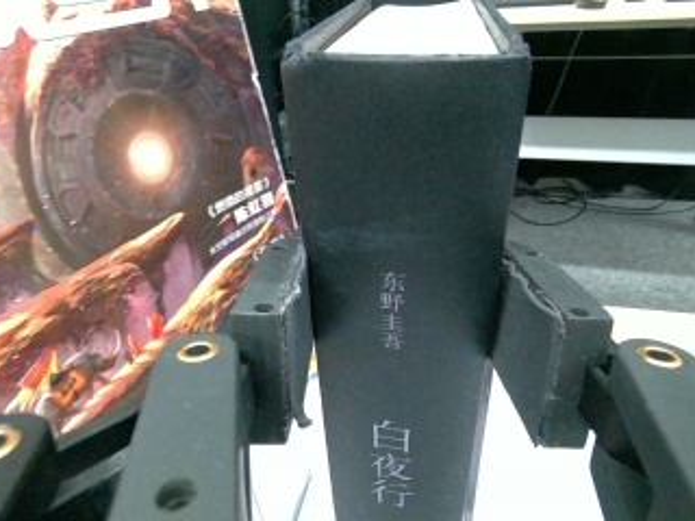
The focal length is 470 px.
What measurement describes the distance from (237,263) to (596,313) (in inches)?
7.65

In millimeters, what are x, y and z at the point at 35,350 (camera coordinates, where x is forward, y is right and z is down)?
(165, -107, 31)

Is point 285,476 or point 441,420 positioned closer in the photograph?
point 441,420

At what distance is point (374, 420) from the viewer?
0.10 m

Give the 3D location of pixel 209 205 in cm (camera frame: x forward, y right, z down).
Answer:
(22.5, -6.5, -2.6)

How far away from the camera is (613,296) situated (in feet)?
4.58

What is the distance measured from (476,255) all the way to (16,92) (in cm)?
15.8

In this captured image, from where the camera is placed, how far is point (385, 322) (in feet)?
0.29

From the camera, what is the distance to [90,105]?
17.6cm

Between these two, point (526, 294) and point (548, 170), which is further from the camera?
point (548, 170)

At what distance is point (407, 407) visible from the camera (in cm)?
9.8

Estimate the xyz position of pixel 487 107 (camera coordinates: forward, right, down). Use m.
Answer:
(0.071, 0.021, -0.023)

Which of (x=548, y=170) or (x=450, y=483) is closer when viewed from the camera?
(x=450, y=483)

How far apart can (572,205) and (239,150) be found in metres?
1.93

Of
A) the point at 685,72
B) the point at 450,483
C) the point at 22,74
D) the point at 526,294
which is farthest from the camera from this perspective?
the point at 685,72

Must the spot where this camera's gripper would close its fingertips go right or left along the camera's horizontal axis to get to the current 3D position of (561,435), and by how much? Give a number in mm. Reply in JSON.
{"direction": "right", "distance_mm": 23}

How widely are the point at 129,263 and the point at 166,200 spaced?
0.103 feet

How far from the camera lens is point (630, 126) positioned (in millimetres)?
1548

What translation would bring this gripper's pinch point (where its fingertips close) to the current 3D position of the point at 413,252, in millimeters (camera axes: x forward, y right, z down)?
(-30, -1, -8)

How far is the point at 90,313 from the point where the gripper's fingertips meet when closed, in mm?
130

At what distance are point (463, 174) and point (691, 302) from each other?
161.3 cm

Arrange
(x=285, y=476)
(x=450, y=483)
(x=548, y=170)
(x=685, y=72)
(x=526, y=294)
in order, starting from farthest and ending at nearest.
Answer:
(x=548, y=170) → (x=685, y=72) → (x=285, y=476) → (x=450, y=483) → (x=526, y=294)

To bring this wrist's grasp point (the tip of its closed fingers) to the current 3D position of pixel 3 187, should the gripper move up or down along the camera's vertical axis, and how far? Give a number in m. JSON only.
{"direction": "up", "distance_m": 0.030}

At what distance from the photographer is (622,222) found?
1.74 metres

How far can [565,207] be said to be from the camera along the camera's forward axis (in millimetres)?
1887

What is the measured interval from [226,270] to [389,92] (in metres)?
0.18

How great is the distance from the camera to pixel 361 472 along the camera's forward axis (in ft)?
0.37
